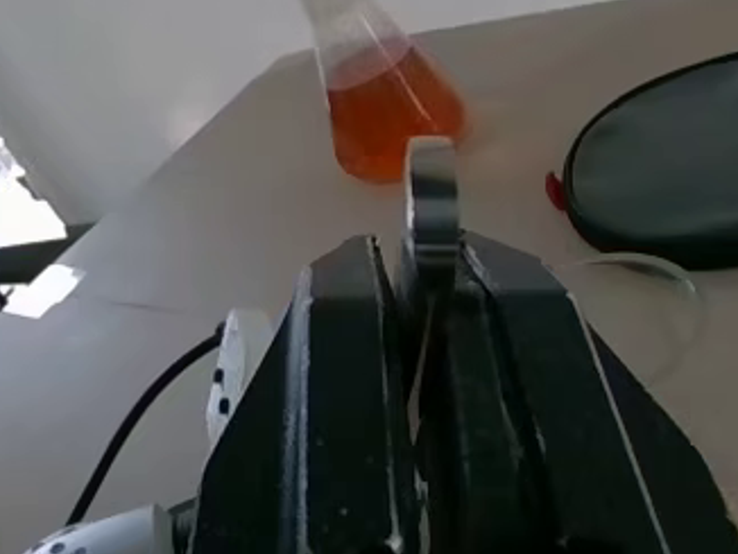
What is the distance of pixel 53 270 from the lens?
791 millimetres

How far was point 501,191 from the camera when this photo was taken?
56.5 centimetres

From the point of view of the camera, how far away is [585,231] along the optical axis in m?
0.479

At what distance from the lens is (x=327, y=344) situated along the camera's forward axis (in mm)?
73

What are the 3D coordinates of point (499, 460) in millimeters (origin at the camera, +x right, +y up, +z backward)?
(9, -13, -65)

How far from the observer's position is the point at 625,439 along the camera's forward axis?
0.215 ft

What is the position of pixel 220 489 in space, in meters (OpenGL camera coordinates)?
(-0.011, -0.015, -0.066)

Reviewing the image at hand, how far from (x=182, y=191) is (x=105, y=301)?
149mm

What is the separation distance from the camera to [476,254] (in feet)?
0.280

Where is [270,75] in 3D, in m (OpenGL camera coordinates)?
(-0.103, 0.213, -0.922)

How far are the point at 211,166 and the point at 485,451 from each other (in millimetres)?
771

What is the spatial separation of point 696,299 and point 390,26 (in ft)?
0.954

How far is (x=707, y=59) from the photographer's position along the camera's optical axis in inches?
23.03

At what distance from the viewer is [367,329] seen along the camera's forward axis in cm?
7.5

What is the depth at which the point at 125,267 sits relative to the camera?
0.727m

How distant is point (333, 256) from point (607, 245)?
401mm
